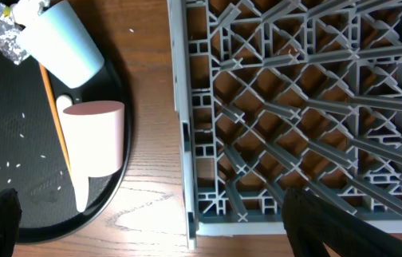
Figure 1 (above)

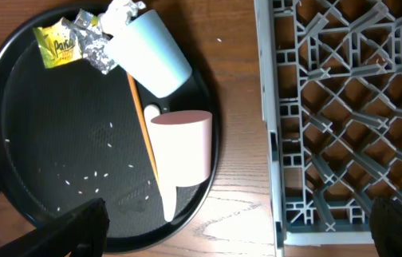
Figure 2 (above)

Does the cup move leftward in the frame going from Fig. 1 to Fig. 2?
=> No
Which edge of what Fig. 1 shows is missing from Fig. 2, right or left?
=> Right
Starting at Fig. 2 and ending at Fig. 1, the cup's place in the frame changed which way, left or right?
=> Left
